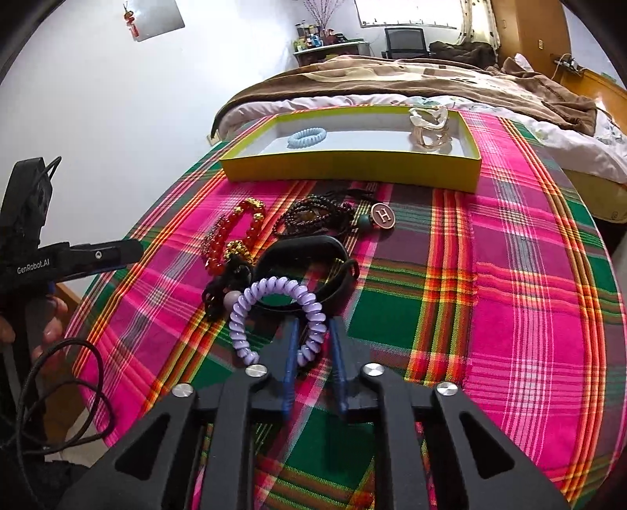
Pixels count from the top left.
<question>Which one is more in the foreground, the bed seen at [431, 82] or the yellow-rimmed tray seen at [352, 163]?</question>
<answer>yellow-rimmed tray</answer>
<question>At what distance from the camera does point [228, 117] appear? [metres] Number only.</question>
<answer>0.769</answer>
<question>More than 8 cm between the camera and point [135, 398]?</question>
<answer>yes</answer>
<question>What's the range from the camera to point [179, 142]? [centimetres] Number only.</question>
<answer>121.7</answer>
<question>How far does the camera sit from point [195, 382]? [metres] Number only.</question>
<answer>0.125</answer>
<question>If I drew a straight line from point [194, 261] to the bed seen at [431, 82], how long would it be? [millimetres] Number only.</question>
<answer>995</answer>
